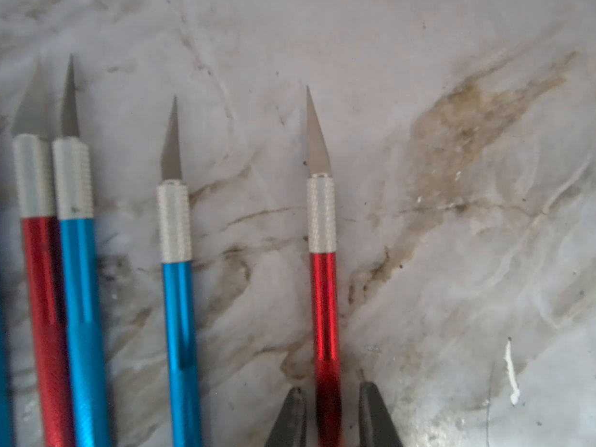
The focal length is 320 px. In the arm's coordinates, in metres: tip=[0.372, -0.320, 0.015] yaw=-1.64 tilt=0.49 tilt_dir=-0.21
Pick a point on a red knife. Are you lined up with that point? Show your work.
Red knife: at (323, 309)
Where the gripper would land: (328, 403)
Gap right in the picture ≈ -0.002 m
Gap up in the picture ≈ 0.026 m
Picture right, in the arm's axes = (cos(yaw), sin(yaw)) = (cos(-1.64), sin(-1.64)) = (-0.069, -0.998)
Picture up, in the arm's axes = (-sin(yaw), cos(yaw)) = (0.998, -0.069)
Move = gap right · picture right + gap up · picture up = -0.002 · (-0.069, -0.998) + 0.026 · (0.998, -0.069) = (0.026, 0.000) m
Goal = tip + move = (0.372, -0.320) + (0.026, 0.000) = (0.398, -0.320) m
Length of the move = √(0.026² + 0.000²) = 0.026 m
Lined up (within 0.02 m)? 0.026 ≥ 0.02, so no
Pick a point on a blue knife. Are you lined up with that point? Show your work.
Blue knife: at (178, 320)
Where the gripper would land: (328, 403)
Gap right in the picture ≈ -0.042 m
Gap up in the picture ≈ 0.024 m
Picture right, in the arm's axes = (cos(yaw), sin(yaw)) = (cos(-1.64), sin(-1.64)) = (-0.069, -0.998)
Picture up, in the arm's axes = (-sin(yaw), cos(yaw)) = (0.998, -0.069)
Move = gap right · picture right + gap up · picture up = -0.042 · (-0.069, -0.998) + 0.024 · (0.998, -0.069) = (0.027, 0.040) m
Goal = tip + move = (0.372, -0.320) + (0.027, 0.040) = (0.399, -0.280) m
Length of the move = √(0.027² + 0.040²) = 0.048 m
Lined up (within 0.02 m)? 0.048 ≥ 0.02, so no
